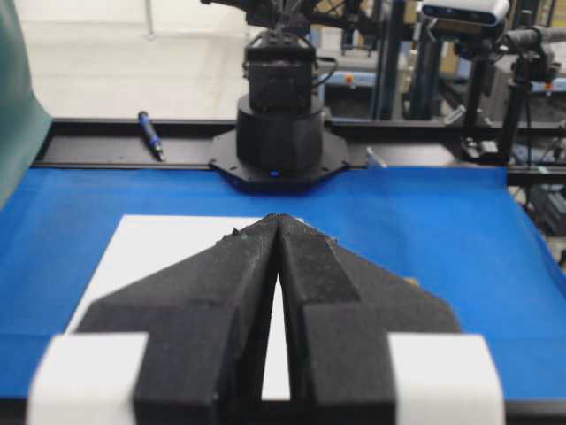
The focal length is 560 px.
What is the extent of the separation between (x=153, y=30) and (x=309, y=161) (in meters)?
3.132

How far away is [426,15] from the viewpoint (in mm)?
611

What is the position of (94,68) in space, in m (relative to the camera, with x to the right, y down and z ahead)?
(-0.976, -0.767, 3.059)

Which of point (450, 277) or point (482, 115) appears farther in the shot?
point (482, 115)

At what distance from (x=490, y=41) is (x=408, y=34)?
1.304 metres

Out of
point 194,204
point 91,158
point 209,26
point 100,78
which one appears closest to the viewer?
point 194,204

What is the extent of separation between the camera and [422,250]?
0.135 m

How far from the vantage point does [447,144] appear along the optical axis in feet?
3.031

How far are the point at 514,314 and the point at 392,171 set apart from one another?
0.738m

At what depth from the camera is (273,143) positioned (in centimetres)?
78.0

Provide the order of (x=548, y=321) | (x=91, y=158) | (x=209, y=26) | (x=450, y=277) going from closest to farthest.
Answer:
(x=548, y=321) < (x=450, y=277) < (x=91, y=158) < (x=209, y=26)

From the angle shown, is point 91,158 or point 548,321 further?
point 91,158

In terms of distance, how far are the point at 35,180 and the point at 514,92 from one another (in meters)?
0.713

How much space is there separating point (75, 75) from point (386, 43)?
5.879ft

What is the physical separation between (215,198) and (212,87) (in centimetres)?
215.1

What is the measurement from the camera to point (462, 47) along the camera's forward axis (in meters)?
0.621

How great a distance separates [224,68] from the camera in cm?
308.5

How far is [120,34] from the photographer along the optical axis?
368.9 cm

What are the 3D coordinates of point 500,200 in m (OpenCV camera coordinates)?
(0.309, -0.012, 0.766)

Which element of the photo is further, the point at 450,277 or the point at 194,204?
the point at 194,204

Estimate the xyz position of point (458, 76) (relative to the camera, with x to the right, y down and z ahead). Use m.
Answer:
(0.990, -0.712, 3.010)

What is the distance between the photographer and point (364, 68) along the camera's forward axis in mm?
2384

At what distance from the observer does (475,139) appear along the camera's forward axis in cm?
92.9
